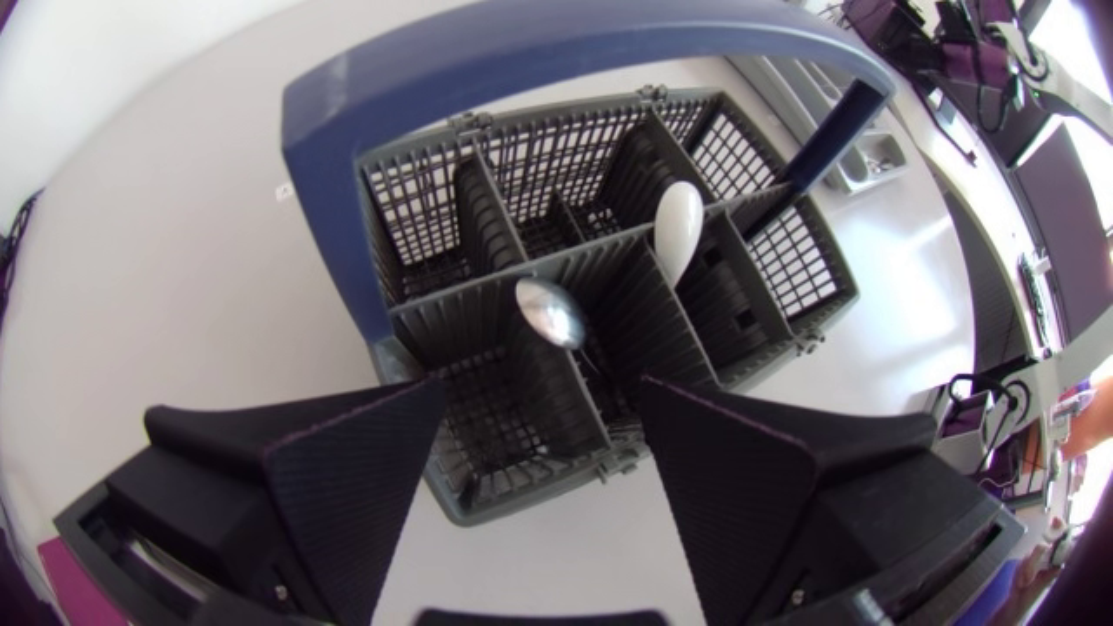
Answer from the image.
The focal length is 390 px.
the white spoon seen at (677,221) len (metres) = 0.042
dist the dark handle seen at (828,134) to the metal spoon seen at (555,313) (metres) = 0.156
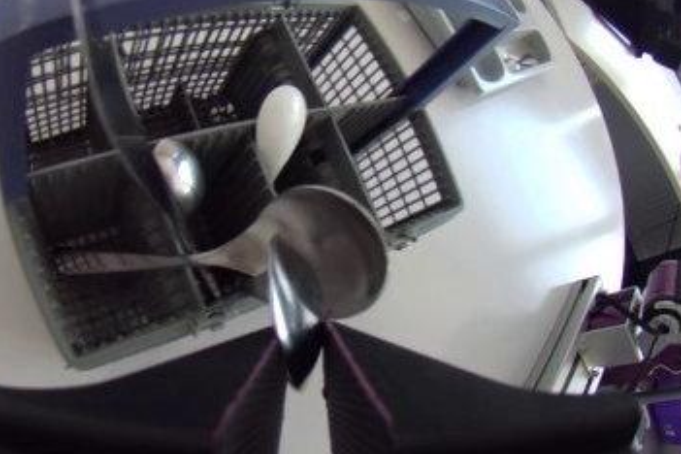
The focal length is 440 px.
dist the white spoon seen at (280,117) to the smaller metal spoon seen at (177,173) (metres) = 0.052
